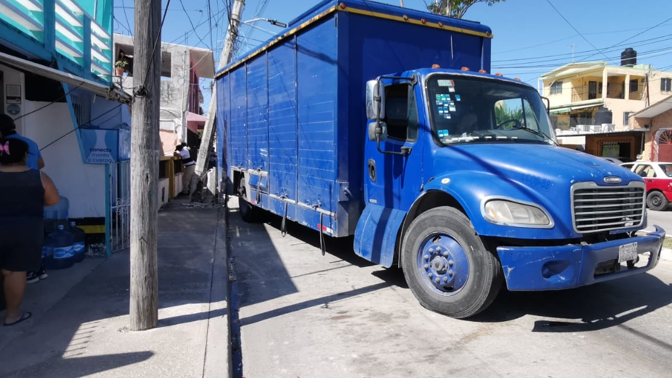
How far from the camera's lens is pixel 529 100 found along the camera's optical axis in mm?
5640

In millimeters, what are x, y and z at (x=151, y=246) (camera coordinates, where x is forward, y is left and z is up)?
(4329, 1589, -491)

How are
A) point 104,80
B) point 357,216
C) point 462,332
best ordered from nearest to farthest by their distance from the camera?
point 462,332, point 357,216, point 104,80

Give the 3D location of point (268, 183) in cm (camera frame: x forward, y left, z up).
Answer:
(878, 119, 11)

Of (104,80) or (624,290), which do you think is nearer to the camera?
(624,290)

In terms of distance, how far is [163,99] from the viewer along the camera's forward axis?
24.0 m

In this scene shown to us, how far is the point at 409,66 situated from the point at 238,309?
3.61 meters

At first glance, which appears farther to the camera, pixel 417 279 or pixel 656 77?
pixel 656 77

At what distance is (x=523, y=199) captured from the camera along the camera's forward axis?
4131 mm

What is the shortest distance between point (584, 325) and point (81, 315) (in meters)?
4.78

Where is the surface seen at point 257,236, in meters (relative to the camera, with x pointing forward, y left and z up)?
(9.53, 1.50, -0.91)

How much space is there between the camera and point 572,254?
3.99m

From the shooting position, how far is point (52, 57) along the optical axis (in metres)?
6.23

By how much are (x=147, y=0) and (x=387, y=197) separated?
3.18 metres

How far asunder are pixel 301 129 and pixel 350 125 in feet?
4.01

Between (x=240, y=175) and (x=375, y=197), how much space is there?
5.52m

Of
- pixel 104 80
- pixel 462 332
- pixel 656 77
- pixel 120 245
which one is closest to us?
pixel 462 332

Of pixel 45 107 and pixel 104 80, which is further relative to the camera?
pixel 104 80

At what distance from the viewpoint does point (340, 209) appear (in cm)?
608

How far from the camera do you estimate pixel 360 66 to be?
233 inches

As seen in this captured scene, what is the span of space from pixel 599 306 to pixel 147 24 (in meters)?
5.20

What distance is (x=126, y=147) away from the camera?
307 inches

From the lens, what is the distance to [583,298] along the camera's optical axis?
528 centimetres
